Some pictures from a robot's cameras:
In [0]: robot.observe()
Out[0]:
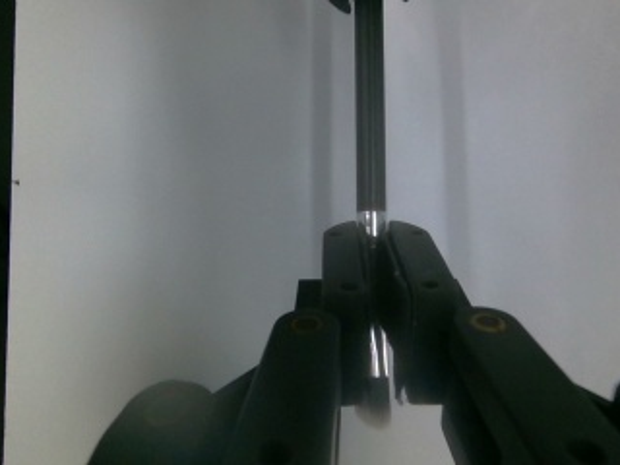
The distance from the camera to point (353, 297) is 7.2 cm.
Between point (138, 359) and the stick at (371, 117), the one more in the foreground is the stick at (371, 117).
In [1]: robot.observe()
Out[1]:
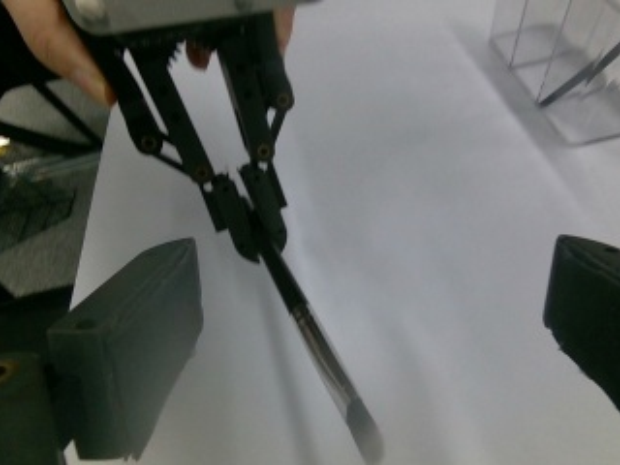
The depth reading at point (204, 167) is 17.1 cm.
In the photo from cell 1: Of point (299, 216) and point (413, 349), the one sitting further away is point (299, 216).
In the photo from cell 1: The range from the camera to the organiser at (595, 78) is 21.4 cm.
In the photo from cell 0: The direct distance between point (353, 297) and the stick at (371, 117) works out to 4.0 cm.
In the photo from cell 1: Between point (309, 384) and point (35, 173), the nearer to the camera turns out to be point (309, 384).
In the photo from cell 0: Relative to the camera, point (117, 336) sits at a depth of 17.5 cm.
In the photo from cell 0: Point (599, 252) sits 16.0 cm from the camera.
